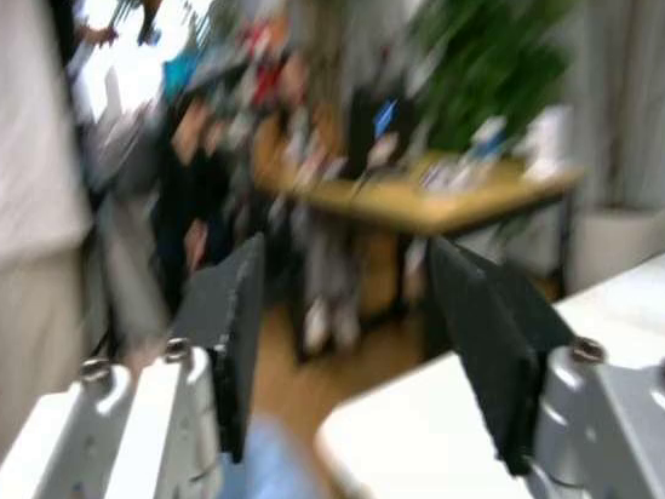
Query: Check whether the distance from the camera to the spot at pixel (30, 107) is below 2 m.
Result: yes
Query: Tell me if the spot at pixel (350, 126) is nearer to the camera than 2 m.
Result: yes
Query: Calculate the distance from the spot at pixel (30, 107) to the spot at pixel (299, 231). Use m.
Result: 1.23
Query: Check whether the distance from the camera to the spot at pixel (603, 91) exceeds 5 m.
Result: no
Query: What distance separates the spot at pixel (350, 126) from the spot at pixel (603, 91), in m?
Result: 1.52
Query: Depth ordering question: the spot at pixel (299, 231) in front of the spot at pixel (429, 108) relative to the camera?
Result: yes
